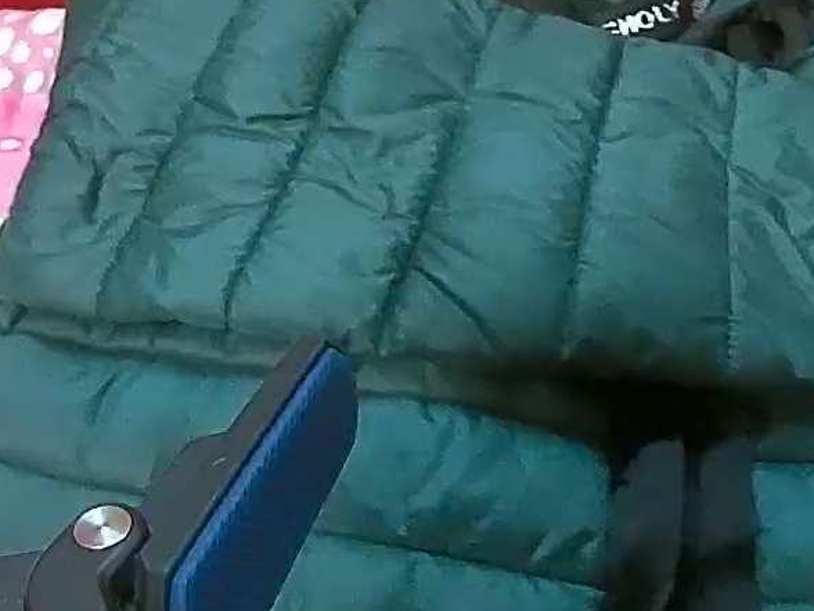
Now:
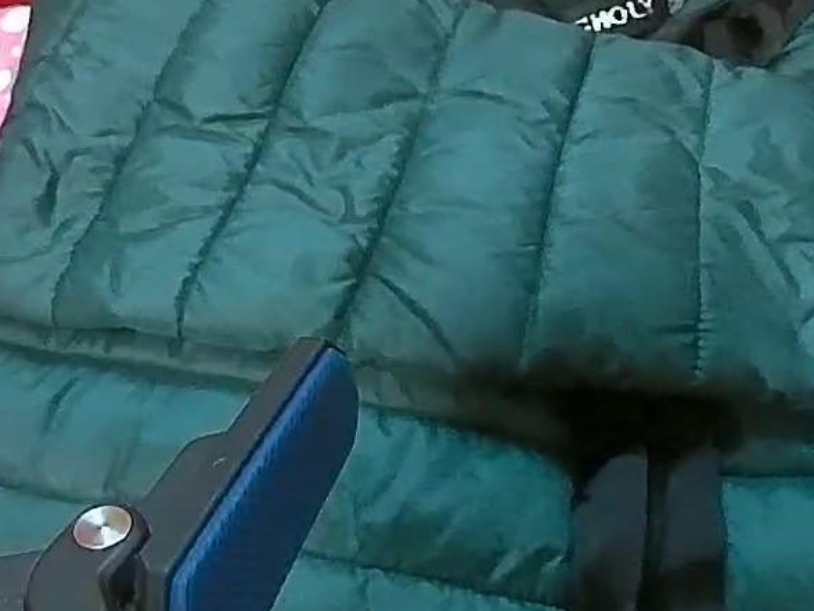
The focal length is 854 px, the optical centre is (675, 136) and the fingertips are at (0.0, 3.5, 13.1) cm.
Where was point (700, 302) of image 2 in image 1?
[731, 295]
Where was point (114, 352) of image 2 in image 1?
[158, 345]
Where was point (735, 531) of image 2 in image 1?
[767, 515]
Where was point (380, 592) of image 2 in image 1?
[426, 575]
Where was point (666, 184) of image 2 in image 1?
[698, 182]
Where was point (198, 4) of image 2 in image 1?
[236, 7]
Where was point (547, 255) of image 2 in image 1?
[584, 250]
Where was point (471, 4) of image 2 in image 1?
[504, 9]
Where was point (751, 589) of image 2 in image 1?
[783, 570]
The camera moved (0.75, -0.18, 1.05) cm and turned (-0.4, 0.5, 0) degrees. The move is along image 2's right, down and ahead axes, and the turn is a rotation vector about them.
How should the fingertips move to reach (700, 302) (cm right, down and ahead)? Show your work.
Match in image 1: (731, 295)
Lens distortion: small
Corrected for the turn = (731, 295) rotated by (0.4, -0.5, 0) degrees = (723, 289)
Disparity in x = 723 - 700 = 23 px
Pixels from centre = 723 - 675 = 48 px
Depth = (focal length * move right - pixels from centre * move ahead) / disparity = (854 * 0.75 - 48 * 1.05) / 23 = (640.5 - 50.4) / 23 = 590.1 / 23 = 25.7 cm
Right of the camera = (x - centre x) * depth / focal length = (700 - 675) * 25.7 / 854 = 0.8 cm
Down from the camera = (y - centre y) * depth / focal length = (302 - 136) * 25.7 / 854 = 5.0 cm
From the fingertips = (right, down, depth) - fingertips = (0.8, 5.0, 25.7) - (0.0, 3.5, 13.1) = (0.8, 1.5, 12.6) cm
Between the fingers? no
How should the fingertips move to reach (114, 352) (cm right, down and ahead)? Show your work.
Match in image 1: (158, 345)
Lens distortion: too large to triangulate
Depth ~ 19.9 cm
Right of the camera ~ -16.0 cm
Down from the camera ~ 6.1 cm
From the fingertips = (right, down, depth) - fingertips = (-16.0, 6.1, 19.9) - (0.0, 3.5, 13.1) = (-16.0, 2.6, 6.8) cm
Between the fingers? no
